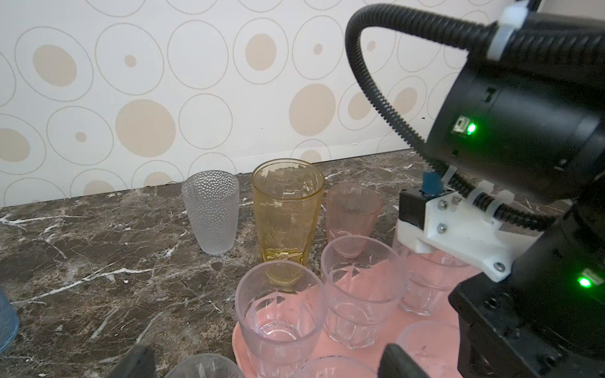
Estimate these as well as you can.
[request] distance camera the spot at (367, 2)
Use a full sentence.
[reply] Relative to the camera, the spot at (367, 2) sits at a depth of 0.564 metres.
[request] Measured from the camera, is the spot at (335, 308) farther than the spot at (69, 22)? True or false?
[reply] False
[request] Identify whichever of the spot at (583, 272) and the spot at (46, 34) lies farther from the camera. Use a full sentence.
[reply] Between the spot at (46, 34) and the spot at (583, 272), the one that lies farther from the camera is the spot at (46, 34).
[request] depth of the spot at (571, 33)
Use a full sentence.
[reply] The spot at (571, 33) appears at a camera distance of 0.123 metres.
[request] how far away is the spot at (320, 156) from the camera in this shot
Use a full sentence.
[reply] Measured from the camera, the spot at (320, 156) is 0.695 metres away.
